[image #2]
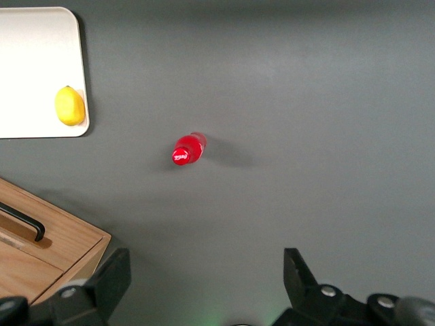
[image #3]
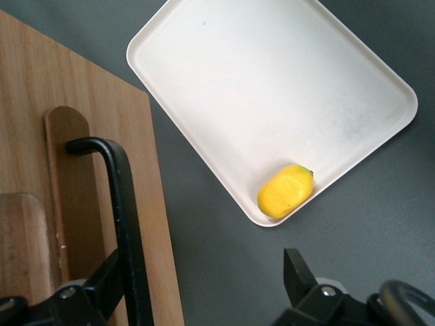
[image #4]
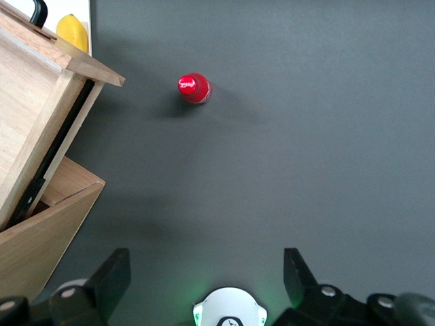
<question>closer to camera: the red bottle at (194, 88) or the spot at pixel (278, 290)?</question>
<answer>The red bottle at (194, 88).</answer>
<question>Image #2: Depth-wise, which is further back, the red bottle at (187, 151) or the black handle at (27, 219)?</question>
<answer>The black handle.</answer>
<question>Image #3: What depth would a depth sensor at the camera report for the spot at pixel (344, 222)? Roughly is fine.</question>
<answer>About 35 cm.</answer>
